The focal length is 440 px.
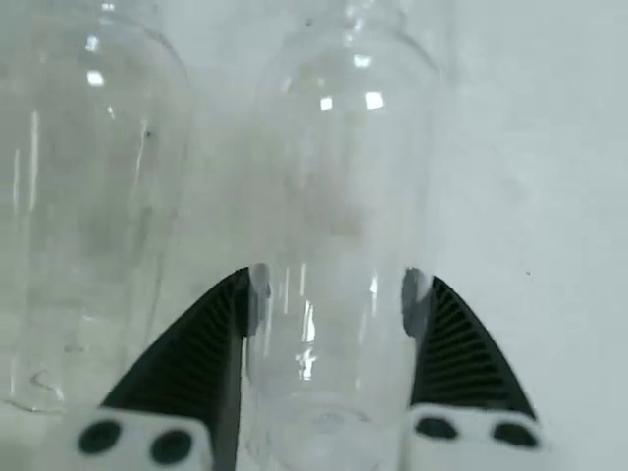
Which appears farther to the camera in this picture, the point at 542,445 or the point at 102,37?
the point at 102,37

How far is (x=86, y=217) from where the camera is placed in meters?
0.150

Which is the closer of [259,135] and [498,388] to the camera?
[498,388]

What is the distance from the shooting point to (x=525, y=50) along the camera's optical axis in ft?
0.437

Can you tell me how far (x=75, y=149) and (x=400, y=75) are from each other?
0.345ft

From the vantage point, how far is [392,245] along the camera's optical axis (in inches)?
5.93

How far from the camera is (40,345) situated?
0.167 m

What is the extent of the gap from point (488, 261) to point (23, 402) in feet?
0.616

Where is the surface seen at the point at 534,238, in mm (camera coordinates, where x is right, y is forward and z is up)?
(74, 154, -1)

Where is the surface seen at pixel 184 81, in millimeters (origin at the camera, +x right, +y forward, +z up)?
(-42, 136, 47)

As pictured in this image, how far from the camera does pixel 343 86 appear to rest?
134 mm

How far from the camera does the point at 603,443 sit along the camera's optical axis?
187mm

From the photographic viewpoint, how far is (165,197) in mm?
147

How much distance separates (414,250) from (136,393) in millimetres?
99

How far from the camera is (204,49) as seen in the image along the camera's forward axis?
133 millimetres

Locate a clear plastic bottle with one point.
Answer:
(338, 176)

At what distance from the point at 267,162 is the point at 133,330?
8.2 centimetres

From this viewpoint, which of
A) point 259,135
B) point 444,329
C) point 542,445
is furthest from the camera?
point 259,135
